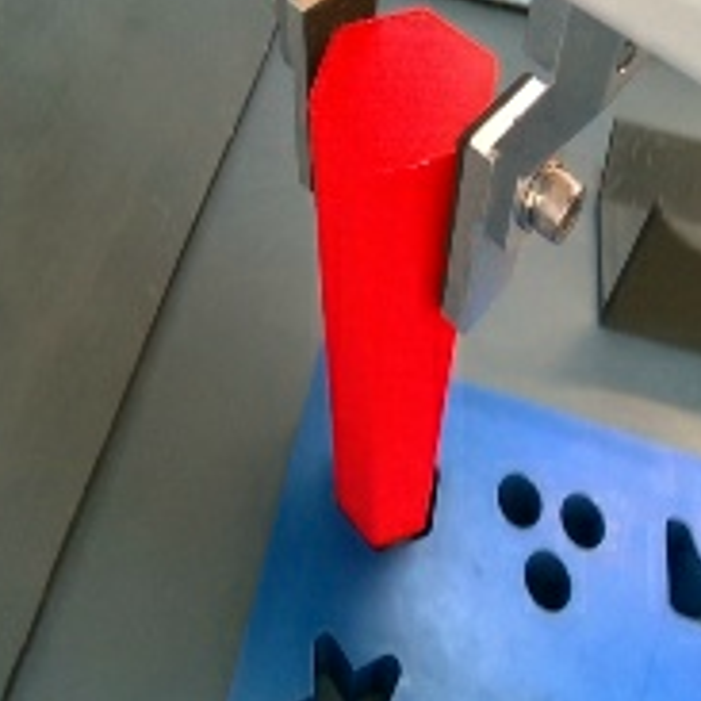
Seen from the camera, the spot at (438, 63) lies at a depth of 13.1 cm.
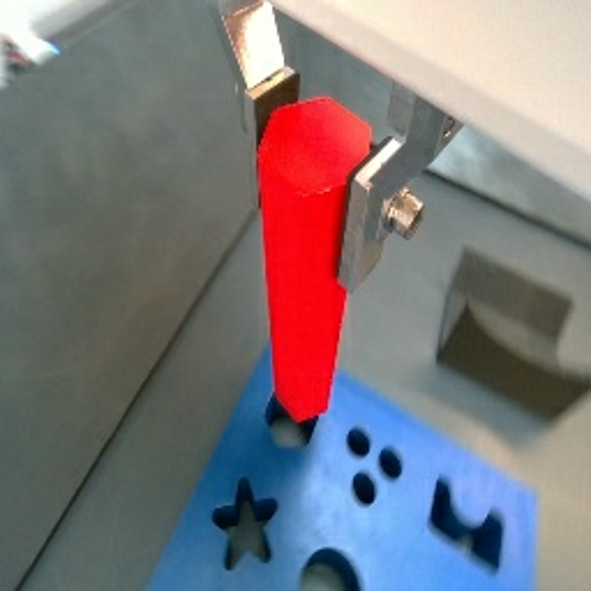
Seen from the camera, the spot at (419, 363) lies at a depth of 38.0 cm.
